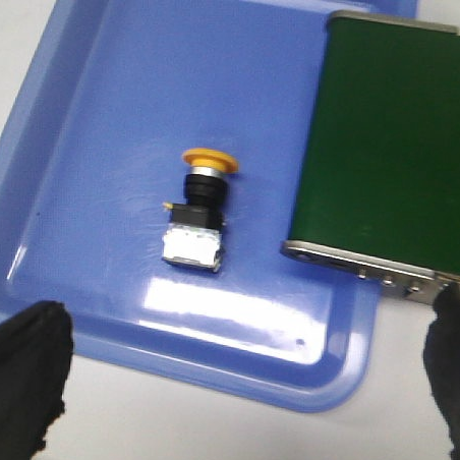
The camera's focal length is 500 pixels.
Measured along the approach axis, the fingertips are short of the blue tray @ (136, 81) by 302 mm.
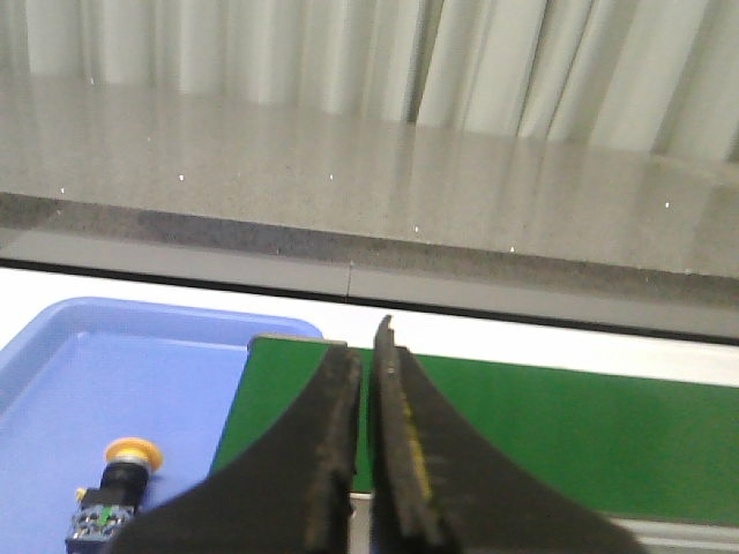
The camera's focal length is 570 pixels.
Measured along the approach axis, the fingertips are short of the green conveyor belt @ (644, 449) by 231 mm.
